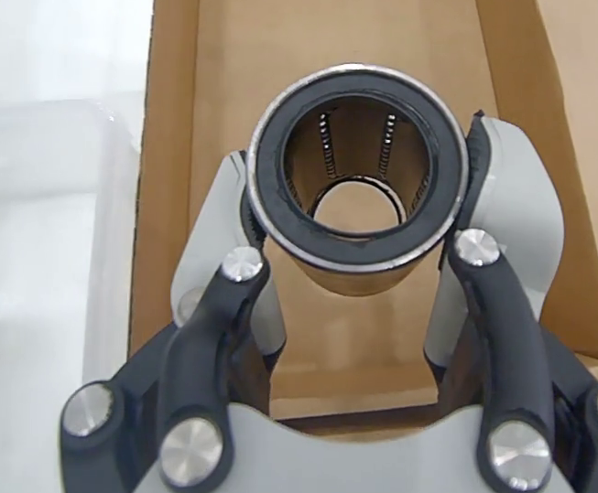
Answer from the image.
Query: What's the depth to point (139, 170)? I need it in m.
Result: 0.217 m.
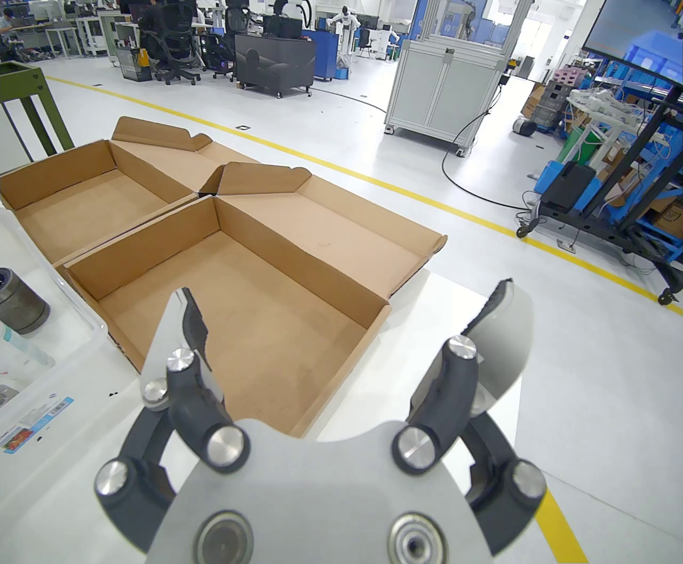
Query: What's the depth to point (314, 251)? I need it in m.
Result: 0.345 m.
